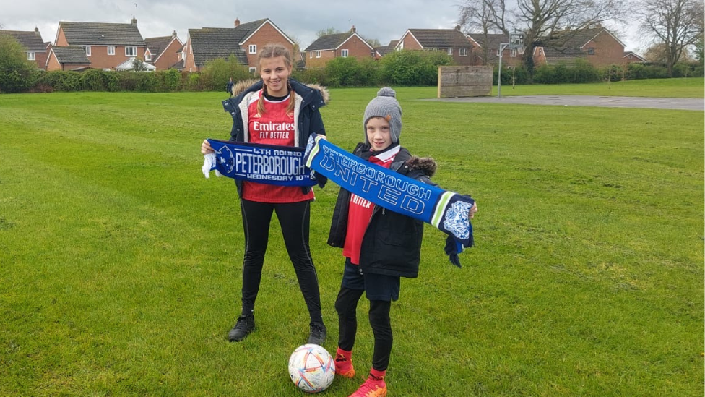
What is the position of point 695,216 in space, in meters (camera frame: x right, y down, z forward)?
(4.97, 0.26, 7.77)

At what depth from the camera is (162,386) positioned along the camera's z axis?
3.66 meters

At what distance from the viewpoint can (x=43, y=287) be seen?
17.0ft

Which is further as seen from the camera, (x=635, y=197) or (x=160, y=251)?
(x=635, y=197)

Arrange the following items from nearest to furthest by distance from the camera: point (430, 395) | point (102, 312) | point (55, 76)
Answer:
point (430, 395), point (102, 312), point (55, 76)

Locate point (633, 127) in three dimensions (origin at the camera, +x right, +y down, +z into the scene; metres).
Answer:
(8.93, -2.25, 17.08)

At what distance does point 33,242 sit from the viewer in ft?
21.3

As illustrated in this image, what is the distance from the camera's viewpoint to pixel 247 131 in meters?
4.03

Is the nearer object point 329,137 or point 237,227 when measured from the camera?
point 237,227

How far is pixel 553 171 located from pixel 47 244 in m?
8.88

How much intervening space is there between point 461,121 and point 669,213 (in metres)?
12.2

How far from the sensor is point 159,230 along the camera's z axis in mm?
7113

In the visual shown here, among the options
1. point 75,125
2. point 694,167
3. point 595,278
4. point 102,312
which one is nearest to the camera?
point 102,312

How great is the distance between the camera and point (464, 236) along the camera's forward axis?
123 inches

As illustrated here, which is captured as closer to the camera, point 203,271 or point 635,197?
point 203,271

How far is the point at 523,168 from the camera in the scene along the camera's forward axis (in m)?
11.1

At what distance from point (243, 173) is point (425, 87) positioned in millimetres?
51269

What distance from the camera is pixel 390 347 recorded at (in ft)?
11.6

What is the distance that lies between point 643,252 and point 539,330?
2.63m

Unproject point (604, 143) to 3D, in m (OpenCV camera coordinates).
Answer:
(6.63, -1.45, 14.14)

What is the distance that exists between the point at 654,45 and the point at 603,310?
7407cm

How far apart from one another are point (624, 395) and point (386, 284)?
1.84m

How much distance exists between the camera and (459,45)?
79562 mm
